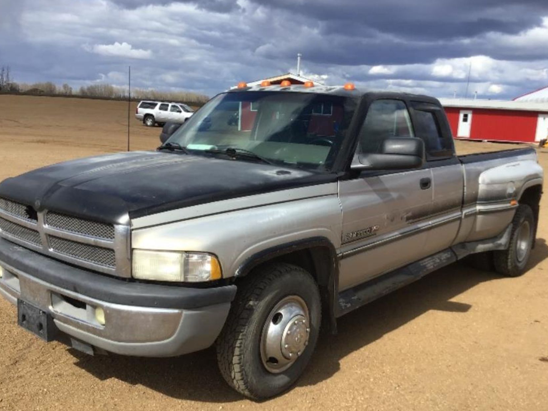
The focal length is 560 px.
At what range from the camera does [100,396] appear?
135 inches

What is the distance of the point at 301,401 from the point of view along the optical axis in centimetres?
349

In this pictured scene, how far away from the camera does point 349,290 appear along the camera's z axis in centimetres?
413

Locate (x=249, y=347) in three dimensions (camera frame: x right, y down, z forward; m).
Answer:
(-0.14, 0.81, 3.19)

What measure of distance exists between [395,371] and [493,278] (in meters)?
3.04

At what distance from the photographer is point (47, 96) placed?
5880 cm

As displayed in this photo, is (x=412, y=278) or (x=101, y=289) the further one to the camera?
(x=412, y=278)

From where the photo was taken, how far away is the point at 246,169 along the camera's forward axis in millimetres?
3654

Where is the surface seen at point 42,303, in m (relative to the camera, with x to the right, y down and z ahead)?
(-1.30, 0.55, 3.19)

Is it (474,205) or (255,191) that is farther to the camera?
(474,205)

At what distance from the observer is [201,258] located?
114 inches

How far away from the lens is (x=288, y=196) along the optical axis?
340cm

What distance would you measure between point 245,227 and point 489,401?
2.01 meters

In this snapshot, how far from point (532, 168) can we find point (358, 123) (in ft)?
11.2

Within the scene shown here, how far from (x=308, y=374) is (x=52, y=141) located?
70.7ft

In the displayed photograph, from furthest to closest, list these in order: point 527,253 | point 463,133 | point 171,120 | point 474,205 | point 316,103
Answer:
1. point 463,133
2. point 171,120
3. point 527,253
4. point 474,205
5. point 316,103

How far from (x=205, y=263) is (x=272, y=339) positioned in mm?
758

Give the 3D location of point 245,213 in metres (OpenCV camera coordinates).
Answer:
(-0.16, 0.05, 3.13)

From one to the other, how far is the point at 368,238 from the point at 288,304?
944mm

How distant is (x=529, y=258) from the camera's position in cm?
731

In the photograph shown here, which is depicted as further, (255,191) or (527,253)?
(527,253)

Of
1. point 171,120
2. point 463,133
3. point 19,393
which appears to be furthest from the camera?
point 463,133

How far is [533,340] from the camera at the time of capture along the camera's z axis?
4.59 m
